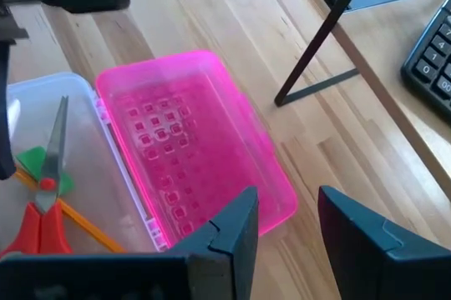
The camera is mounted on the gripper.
Query: What's the sideways correction so the jaws line up with the thin black frame rail at (x=311, y=52) in inches?
Result: Maybe 1.3 inches right.
Query: What's the sideways correction so the jaws line up with the green eraser at (x=32, y=158) in inches?
Result: Maybe 8.7 inches left.
Query: how far do the fingers have to go forward to get to the green eraser at (x=32, y=158)
Answer in inches.
Result: Estimated 5.0 inches.
Query: Using the camera on my hand, how far up or down is the thin black frame rail at (x=311, y=52) from where I point in inches?
Result: 2.1 inches up in the tool frame.
Query: How far is the thin black frame rail at (x=311, y=52) beyond where the jaws currently end, along the gripper axis in inches?
Result: 7.5 inches in the pointing direction.
